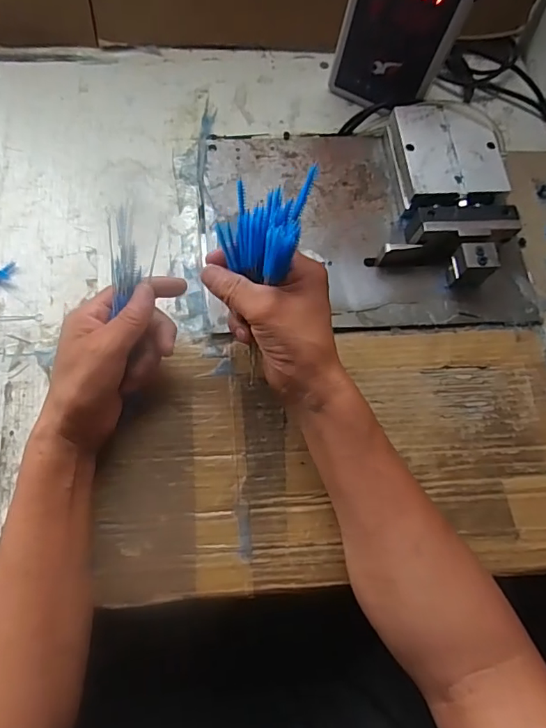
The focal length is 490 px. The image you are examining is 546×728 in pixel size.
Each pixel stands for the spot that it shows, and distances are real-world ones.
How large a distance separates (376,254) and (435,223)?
0.196 ft

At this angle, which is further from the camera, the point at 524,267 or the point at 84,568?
the point at 524,267

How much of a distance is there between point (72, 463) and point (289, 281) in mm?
209

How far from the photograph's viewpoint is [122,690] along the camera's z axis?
48.1 centimetres

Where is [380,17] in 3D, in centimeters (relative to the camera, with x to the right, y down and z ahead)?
(10.5, -34.1, 46.6)

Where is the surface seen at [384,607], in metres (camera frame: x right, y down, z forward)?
(0.075, 0.167, 0.361)

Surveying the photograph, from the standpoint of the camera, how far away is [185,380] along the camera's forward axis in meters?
0.433

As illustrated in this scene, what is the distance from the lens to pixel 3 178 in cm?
48.3

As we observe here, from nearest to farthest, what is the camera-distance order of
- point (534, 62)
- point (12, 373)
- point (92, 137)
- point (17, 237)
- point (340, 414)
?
point (340, 414) → point (12, 373) → point (17, 237) → point (92, 137) → point (534, 62)

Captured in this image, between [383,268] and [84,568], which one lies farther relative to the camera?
[383,268]

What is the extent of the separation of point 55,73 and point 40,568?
0.541 m

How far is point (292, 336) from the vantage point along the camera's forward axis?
0.339 meters

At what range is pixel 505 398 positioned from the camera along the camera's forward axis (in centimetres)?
46.9

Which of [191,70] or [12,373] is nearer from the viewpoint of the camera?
[12,373]

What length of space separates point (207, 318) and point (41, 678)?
0.294 m

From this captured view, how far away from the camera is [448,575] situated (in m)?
0.351

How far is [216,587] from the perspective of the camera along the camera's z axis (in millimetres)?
390

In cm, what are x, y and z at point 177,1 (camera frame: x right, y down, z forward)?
(-11.6, -44.2, 55.3)

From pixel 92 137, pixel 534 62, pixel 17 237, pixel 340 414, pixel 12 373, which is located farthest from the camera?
pixel 534 62

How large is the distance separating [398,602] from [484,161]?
408 millimetres

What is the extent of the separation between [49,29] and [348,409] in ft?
1.916

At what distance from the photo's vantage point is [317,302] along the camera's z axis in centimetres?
36.0

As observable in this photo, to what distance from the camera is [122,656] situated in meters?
0.496
